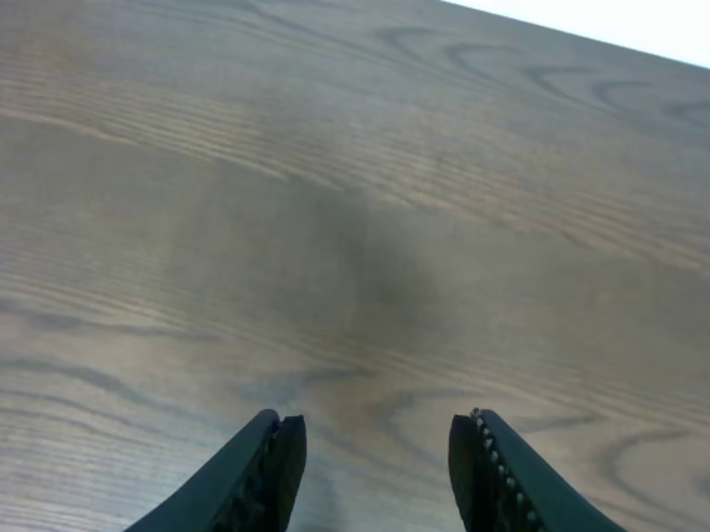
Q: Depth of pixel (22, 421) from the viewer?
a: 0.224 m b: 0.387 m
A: b
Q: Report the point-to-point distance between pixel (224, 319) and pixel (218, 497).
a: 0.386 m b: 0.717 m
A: a
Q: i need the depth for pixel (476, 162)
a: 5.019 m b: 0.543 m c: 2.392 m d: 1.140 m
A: b
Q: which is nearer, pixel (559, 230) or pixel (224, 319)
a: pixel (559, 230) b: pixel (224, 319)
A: b
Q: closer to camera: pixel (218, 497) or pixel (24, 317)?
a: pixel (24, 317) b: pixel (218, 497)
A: b
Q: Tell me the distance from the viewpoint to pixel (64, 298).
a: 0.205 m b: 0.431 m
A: b
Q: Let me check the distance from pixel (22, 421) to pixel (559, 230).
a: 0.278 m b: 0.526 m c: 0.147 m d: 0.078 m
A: b
